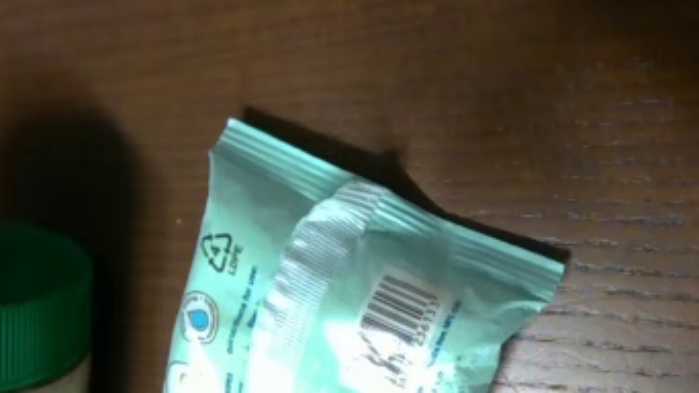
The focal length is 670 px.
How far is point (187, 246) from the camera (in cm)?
17.9
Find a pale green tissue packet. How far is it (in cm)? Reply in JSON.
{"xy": [354, 306], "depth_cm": 14.1}
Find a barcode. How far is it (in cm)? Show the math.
Position in the image: (401, 314)
Endpoints: (375, 365), (414, 286)
Size in pixels = sqrt((414 - 375)^2 + (365 - 286)^2) = 88 px
Physical size: about 1.9 cm
Depth = focal length * physical size / size in pixels = 670 * 1.9 / 88 = 14.5 cm
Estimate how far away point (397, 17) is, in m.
0.141
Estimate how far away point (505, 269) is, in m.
0.142
